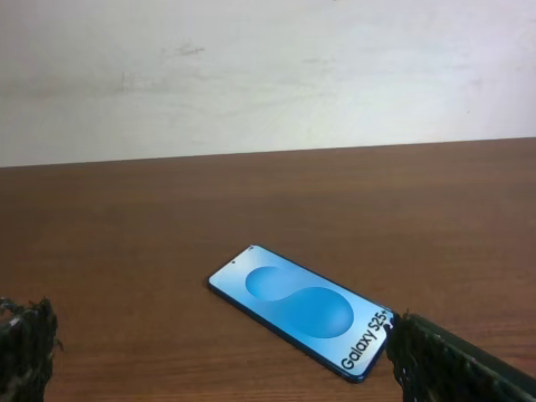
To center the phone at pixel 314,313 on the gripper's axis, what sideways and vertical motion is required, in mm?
It's 72mm to the right and 147mm down.
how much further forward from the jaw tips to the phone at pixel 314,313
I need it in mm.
163mm or so.
